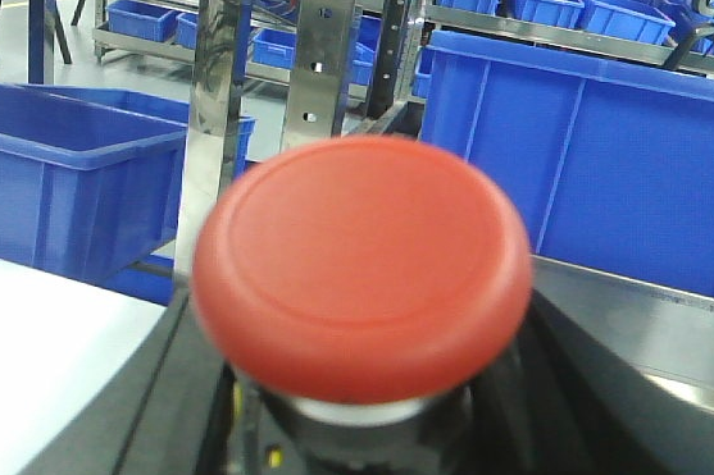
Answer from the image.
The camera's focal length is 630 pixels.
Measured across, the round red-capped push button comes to 4.2 cm.
